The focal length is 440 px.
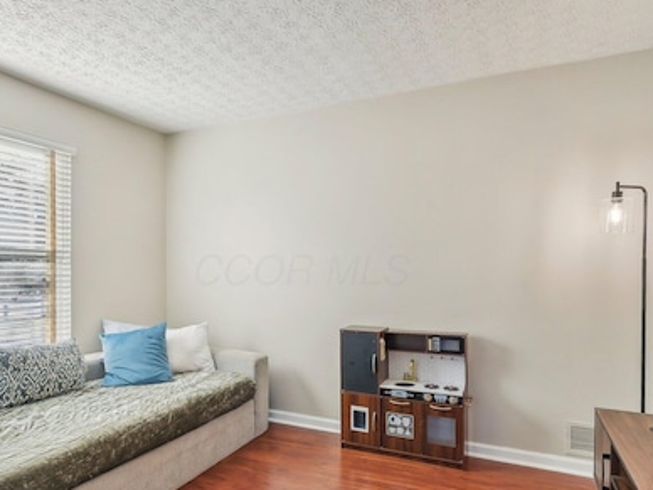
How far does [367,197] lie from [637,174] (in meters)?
1.77

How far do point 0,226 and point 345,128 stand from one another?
2.66 metres

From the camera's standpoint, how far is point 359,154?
3665 millimetres

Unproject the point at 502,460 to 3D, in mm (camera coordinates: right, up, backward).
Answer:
(1240, -1540, -3130)

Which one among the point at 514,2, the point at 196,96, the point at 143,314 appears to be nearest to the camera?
the point at 514,2

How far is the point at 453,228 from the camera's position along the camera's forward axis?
3368 millimetres

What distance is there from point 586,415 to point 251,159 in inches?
128

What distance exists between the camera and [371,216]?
11.8 feet

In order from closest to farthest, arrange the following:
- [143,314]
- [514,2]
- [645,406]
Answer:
[514,2], [645,406], [143,314]

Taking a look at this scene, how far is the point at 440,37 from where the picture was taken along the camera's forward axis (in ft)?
8.81

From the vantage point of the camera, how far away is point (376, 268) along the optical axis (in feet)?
11.7

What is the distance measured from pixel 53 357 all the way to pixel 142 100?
2055 millimetres

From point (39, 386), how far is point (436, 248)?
292 cm

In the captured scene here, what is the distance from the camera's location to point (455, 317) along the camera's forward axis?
10.9ft

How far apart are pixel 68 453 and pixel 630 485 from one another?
8.22ft

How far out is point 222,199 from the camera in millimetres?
4134

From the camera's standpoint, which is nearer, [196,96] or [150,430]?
[150,430]

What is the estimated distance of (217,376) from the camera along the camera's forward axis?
10.9 ft

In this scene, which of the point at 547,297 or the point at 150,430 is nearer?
the point at 150,430

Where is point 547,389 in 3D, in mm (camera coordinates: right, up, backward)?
(1507, -1004, -3069)

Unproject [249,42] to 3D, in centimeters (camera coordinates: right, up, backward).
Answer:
(-46, 119, -266)

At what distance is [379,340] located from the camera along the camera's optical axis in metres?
3.27

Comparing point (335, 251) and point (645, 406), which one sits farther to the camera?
point (335, 251)
